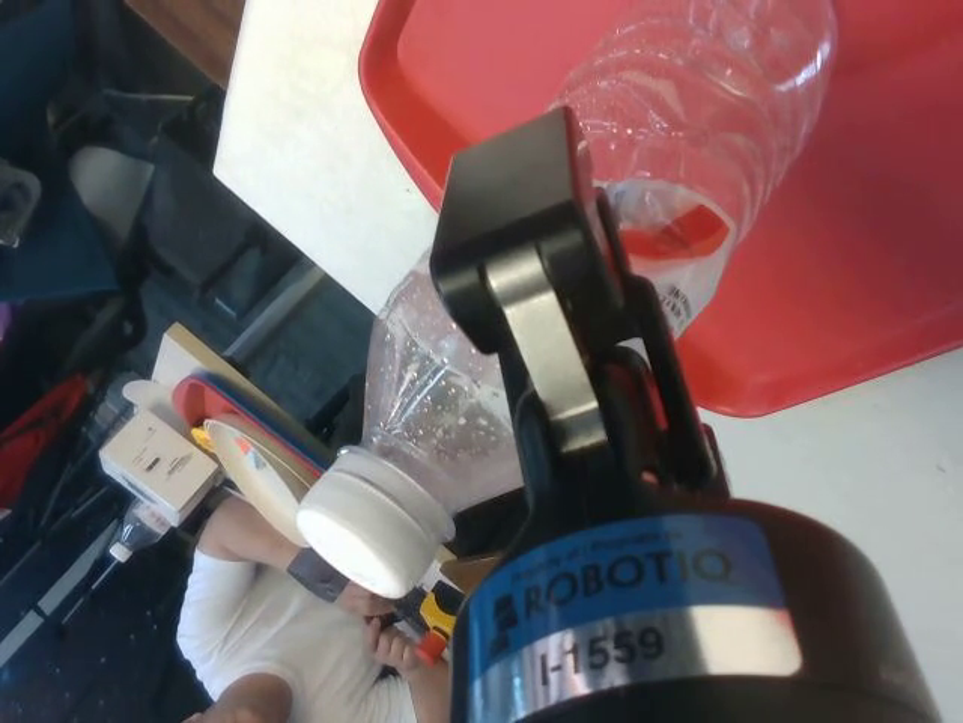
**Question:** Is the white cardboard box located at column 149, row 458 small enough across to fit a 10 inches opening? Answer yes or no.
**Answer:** Yes

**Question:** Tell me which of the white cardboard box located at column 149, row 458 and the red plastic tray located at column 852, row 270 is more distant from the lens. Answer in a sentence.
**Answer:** That would be the white cardboard box.

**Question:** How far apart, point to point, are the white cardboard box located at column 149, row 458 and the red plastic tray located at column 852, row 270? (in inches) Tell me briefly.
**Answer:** About 47.1 inches, straight-line.

